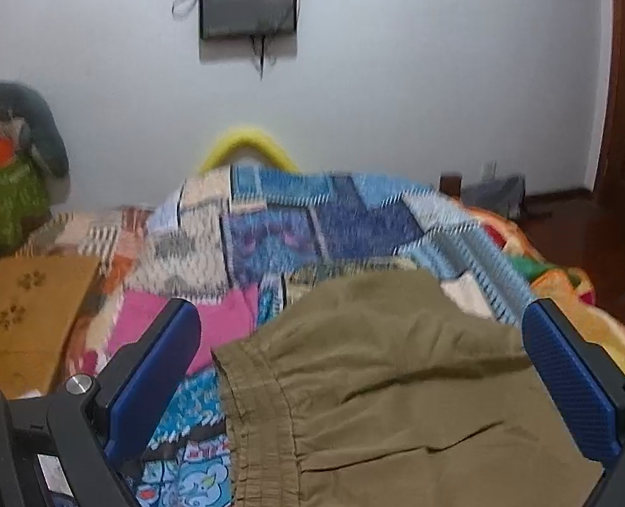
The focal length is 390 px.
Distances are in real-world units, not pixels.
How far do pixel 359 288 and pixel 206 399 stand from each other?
257 mm

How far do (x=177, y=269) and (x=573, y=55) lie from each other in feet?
7.454

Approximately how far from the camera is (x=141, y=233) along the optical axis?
1.028 m

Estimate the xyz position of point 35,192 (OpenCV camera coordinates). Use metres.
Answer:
(-1.227, -0.206, 1.380)

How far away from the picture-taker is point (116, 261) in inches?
36.83

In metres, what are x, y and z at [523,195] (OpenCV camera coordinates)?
(1.046, -0.266, 1.720)

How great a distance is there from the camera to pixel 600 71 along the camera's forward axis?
1.711 meters

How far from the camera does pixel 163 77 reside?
1.411 meters

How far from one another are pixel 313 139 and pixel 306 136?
35 millimetres

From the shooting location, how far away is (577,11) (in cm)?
150.4

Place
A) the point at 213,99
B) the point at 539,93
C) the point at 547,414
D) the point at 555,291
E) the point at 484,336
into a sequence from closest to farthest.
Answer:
1. the point at 547,414
2. the point at 484,336
3. the point at 555,291
4. the point at 213,99
5. the point at 539,93

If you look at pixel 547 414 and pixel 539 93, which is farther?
pixel 539 93

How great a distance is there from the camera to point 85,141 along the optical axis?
1.464 meters

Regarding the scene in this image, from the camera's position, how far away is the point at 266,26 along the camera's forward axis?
4.347 feet

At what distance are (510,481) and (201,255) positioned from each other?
0.669 meters

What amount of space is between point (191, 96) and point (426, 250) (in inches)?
48.61

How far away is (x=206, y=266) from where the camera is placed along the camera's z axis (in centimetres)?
75.7

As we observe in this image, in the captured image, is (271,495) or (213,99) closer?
(271,495)

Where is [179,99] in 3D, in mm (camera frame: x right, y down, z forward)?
(-574, -618, 1470)

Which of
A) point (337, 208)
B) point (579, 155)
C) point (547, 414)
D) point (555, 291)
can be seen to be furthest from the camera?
point (579, 155)

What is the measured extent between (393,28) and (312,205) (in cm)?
109.0

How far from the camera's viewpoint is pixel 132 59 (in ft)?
4.417

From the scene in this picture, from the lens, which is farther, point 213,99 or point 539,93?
point 539,93
